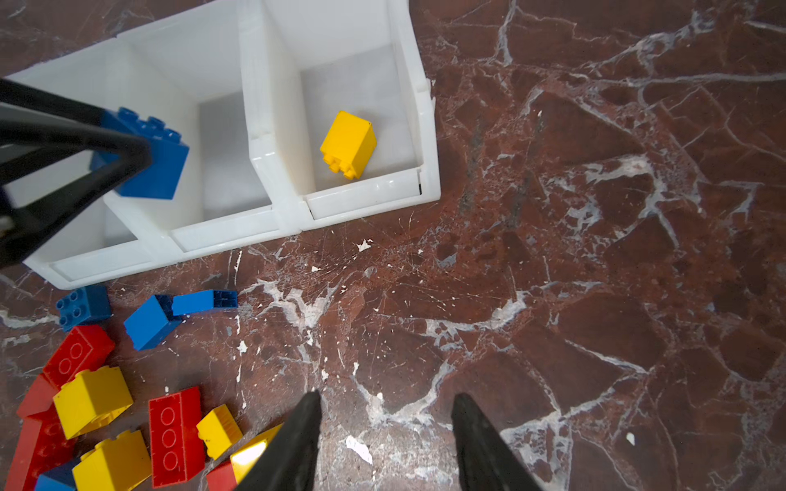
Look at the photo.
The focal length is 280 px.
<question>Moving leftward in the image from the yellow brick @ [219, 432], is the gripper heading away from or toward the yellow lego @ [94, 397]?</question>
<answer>Toward</answer>
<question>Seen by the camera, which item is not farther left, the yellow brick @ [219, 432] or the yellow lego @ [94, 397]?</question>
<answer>The yellow brick</answer>
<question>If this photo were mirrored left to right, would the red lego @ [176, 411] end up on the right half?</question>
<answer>Yes</answer>
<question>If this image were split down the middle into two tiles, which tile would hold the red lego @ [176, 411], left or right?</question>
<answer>Left</answer>
